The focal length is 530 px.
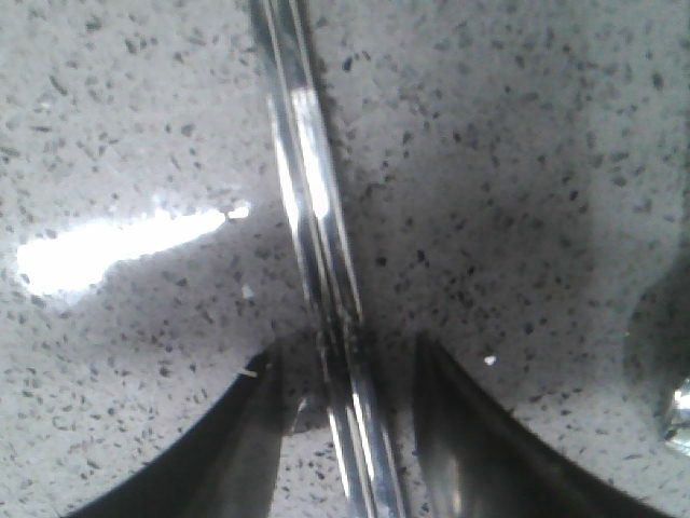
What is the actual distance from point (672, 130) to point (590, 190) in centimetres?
2.0

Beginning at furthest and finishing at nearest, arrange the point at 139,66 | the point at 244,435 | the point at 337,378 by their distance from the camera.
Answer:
the point at 337,378, the point at 139,66, the point at 244,435

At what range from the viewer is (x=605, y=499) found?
2.47 inches

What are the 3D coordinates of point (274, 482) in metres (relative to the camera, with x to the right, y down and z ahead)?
(-0.013, 0.047, 0.105)

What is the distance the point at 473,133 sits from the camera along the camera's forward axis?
110 millimetres

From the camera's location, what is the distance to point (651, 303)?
0.12 meters

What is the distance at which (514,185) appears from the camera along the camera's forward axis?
113 millimetres

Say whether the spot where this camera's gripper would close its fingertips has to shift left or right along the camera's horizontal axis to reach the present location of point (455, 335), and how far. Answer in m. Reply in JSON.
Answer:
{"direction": "right", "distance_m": 0.023}

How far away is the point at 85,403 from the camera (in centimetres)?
12.2

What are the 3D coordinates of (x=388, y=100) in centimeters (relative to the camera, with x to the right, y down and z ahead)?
(0.9, -2.9, 10.7)

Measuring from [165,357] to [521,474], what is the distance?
8.1cm

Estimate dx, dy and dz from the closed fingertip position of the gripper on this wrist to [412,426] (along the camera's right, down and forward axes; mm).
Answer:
(14, 11, 12)

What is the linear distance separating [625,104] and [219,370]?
4.11 inches

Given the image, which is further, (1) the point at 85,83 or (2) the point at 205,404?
(2) the point at 205,404

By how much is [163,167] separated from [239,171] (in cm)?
1.5

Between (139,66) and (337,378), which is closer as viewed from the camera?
(139,66)

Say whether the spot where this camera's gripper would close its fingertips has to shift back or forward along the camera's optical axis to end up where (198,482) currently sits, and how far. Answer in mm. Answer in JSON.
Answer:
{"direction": "back", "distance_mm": 47}

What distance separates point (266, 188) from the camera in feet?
0.36

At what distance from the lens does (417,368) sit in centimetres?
11.2

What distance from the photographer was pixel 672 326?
0.13 meters

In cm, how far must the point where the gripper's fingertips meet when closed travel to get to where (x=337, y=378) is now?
0.8

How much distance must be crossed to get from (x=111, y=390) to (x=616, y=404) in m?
0.12

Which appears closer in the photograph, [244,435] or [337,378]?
[244,435]

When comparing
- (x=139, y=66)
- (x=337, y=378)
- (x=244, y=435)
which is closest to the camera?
(x=244, y=435)

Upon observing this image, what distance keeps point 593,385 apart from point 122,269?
11.2 cm

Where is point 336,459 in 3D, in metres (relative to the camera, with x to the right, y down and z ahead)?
(-0.001, 0.052, 0.130)

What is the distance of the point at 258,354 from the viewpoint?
0.11 metres
